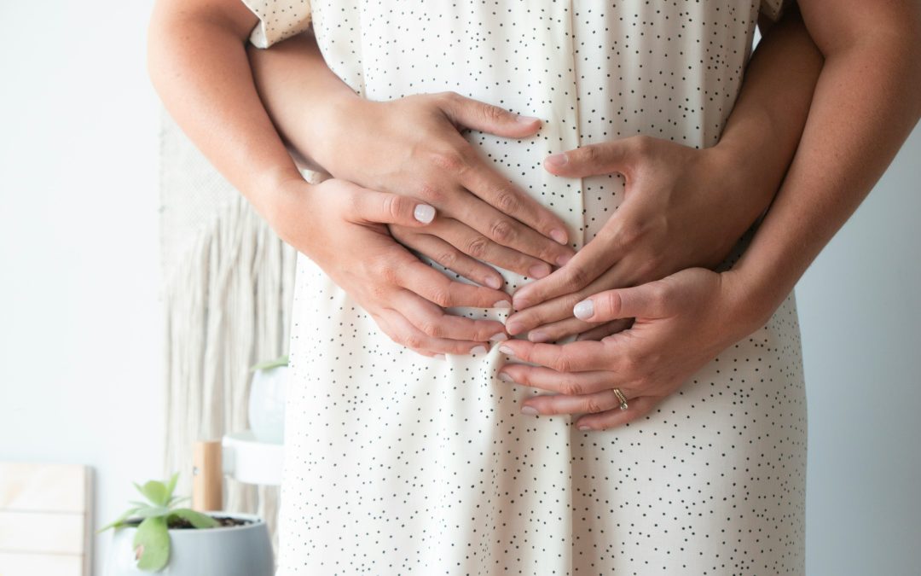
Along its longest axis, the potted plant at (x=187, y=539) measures 0.17m.
